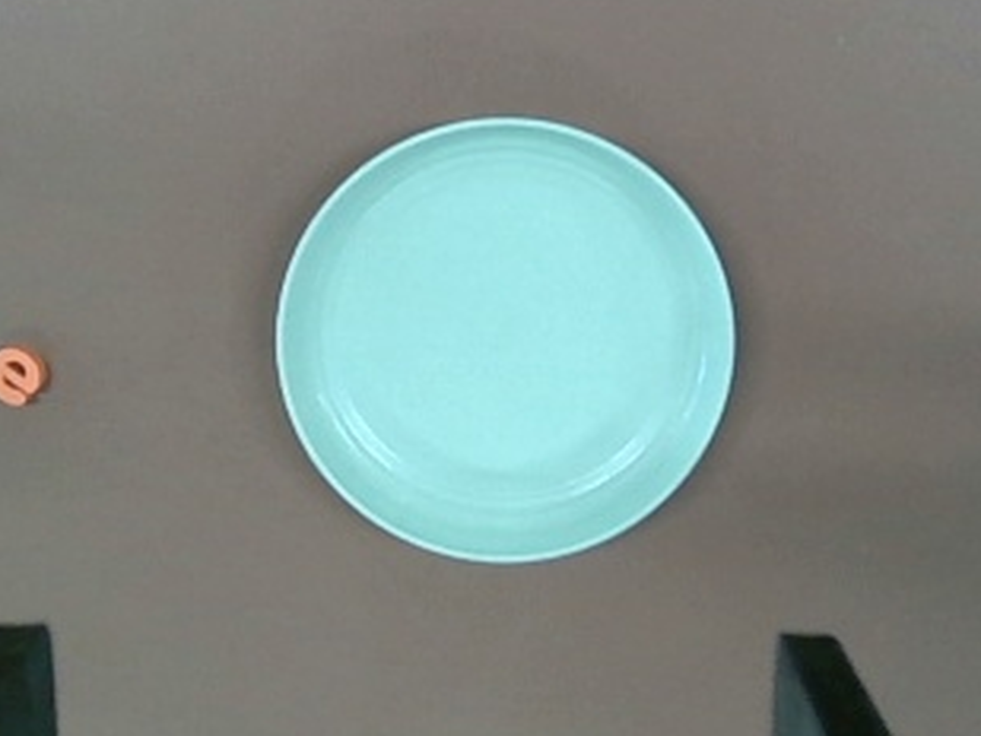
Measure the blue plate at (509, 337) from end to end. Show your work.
Actual span ~ 20.2 cm
Edges: (347, 499), (666, 181)
Apparent span = sqrt((666 - 347)**2 + (499 - 181)**2) = 450 px
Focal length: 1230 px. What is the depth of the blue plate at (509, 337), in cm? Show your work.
Distance from the camera = focal length * actual span / apparent span = 1230 * 20.2 / 450 = 55.2 cm
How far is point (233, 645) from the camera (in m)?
0.587
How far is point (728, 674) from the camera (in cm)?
58.1
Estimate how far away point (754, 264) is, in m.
0.549
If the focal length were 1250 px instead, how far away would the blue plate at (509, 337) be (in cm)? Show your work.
Distance from the camera = focal length * actual span / apparent span = 1250 * 20.2 / 450 = 56.1 cm
